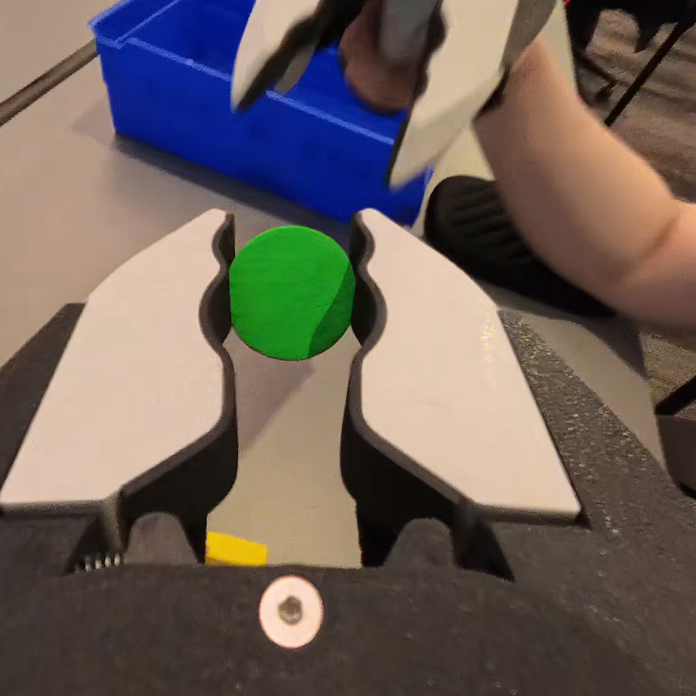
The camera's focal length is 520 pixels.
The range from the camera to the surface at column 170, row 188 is 41 cm.
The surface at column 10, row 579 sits 6 cm from the camera.
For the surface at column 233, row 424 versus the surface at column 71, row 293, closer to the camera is the surface at column 233, row 424.
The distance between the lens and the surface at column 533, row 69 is 33 cm.
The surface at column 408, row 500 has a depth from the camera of 7 cm.
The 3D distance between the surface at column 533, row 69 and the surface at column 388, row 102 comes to 14 cm.
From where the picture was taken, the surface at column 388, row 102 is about 25 cm away.
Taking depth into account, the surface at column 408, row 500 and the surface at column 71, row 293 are 33 cm apart.
